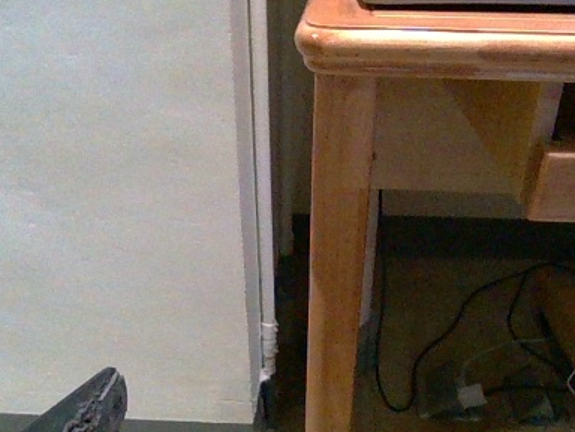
(1) Is 70 centimeters more than the distance from the fingertips to the desk leg at (345,102)? Return a boolean.
Solution: True
